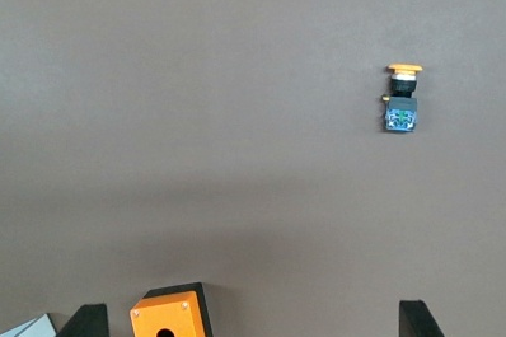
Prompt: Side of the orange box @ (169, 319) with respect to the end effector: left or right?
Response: left

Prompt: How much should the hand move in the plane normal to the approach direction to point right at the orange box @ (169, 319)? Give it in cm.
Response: 11.9 to the left / 20.0 down

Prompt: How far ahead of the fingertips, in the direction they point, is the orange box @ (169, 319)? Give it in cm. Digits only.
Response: 37.7

